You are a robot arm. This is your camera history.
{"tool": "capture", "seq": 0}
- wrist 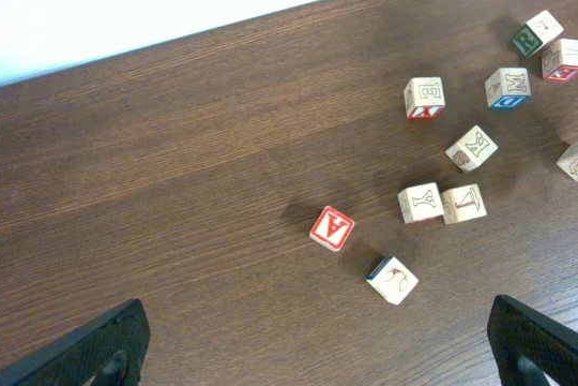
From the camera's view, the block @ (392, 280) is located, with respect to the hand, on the right.
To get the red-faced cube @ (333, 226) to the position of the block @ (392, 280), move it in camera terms 51 mm right, 46 mm down and 5 mm back.
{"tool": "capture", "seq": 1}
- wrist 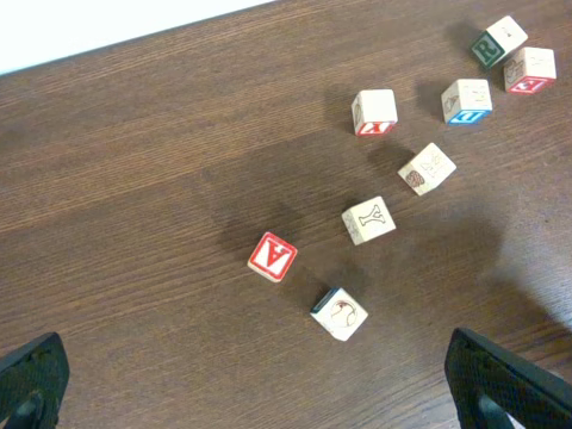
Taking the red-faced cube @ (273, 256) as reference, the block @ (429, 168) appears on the right side in the photo.
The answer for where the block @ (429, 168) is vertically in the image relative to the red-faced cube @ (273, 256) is up.
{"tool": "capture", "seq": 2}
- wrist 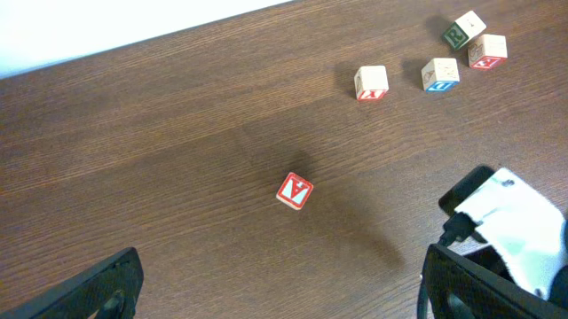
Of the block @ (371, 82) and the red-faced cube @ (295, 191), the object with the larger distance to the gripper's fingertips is the block.
